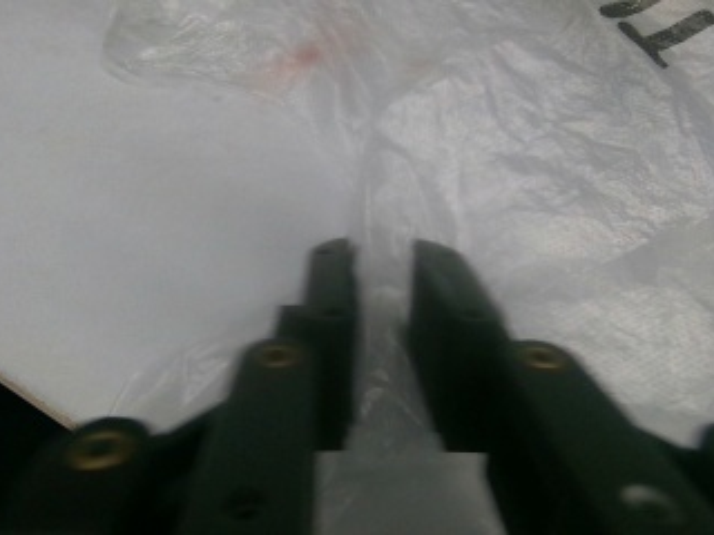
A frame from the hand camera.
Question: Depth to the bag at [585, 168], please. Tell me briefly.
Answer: The depth at the bag at [585, 168] is 114 millimeters.

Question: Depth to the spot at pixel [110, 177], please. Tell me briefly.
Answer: The depth at the spot at pixel [110, 177] is 124 millimeters.

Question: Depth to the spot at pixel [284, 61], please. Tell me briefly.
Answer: The depth at the spot at pixel [284, 61] is 143 millimeters.

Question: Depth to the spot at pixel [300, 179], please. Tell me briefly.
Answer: The depth at the spot at pixel [300, 179] is 122 millimeters.

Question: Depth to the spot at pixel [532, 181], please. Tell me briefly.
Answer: The depth at the spot at pixel [532, 181] is 111 millimeters.

